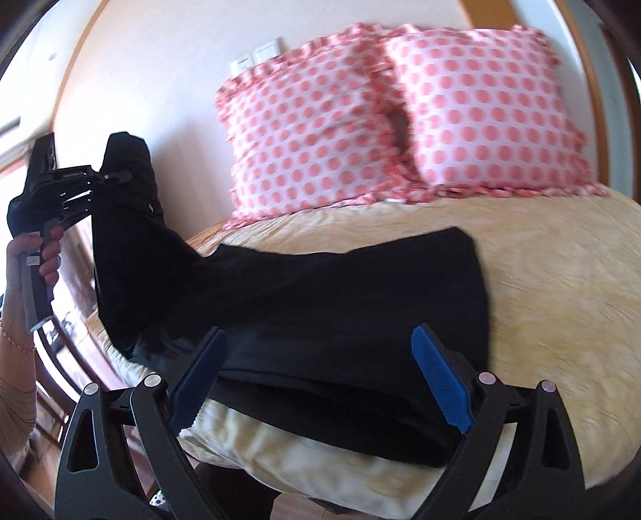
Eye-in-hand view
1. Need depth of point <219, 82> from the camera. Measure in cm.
60.2 centimeters
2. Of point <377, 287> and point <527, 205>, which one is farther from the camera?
point <527, 205>
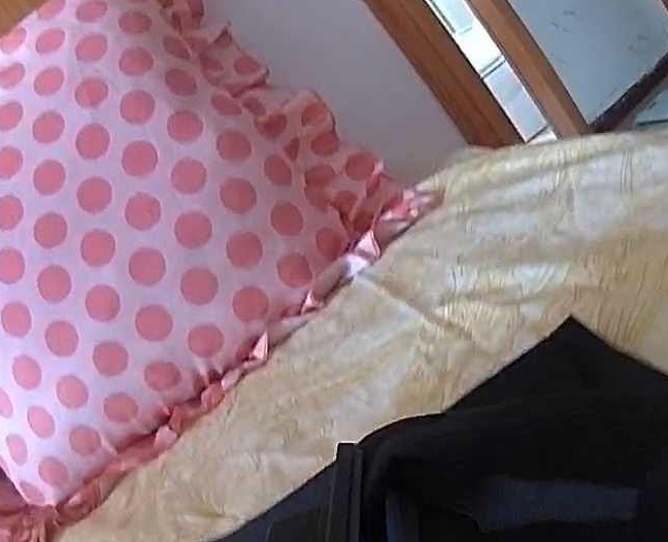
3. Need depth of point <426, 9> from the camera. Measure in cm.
69.6 centimeters
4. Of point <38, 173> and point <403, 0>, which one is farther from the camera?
point <403, 0>
